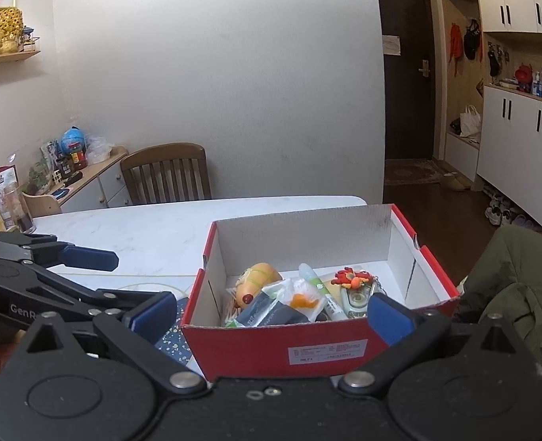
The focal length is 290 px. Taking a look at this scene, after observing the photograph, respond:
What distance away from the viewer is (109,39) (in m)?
1.067

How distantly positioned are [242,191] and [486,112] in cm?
201.8

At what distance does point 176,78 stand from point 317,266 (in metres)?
1.129

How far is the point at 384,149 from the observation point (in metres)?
1.320

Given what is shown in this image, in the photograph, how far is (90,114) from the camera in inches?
49.03

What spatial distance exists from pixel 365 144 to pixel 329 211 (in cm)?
101.8

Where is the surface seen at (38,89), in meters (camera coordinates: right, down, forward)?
(-1.135, -0.642, 0.994)

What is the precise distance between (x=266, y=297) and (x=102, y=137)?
139.8 cm

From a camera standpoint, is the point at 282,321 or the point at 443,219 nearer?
the point at 282,321

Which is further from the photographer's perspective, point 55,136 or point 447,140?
point 447,140

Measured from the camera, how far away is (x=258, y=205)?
697 millimetres

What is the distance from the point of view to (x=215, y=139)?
4.346 feet

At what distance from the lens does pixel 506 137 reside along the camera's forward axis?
62.07 inches

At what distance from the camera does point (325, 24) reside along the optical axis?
1.048 metres

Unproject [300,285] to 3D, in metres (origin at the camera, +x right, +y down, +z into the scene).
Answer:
(0.032, 0.070, 0.313)

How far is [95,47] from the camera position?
3.539 ft

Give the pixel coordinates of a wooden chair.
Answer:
(165, 173)

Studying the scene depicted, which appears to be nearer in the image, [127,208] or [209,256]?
[209,256]
